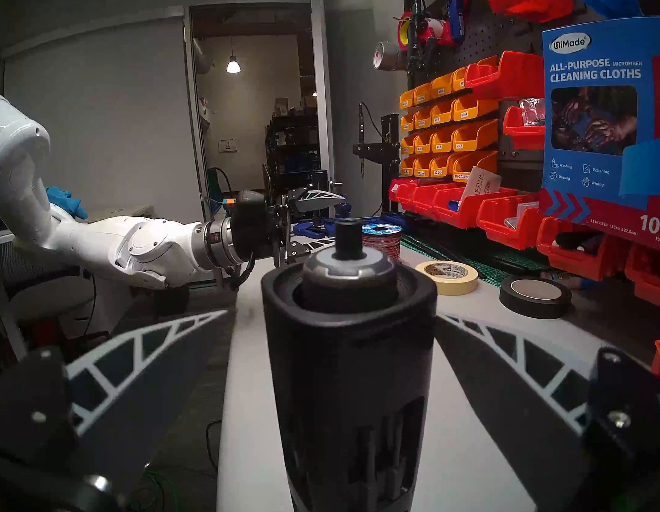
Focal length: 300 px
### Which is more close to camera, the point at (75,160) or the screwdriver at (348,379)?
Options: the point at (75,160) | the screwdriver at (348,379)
the screwdriver at (348,379)

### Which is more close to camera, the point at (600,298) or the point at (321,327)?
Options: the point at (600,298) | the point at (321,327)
the point at (321,327)

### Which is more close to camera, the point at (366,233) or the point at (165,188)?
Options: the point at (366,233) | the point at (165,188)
the point at (366,233)

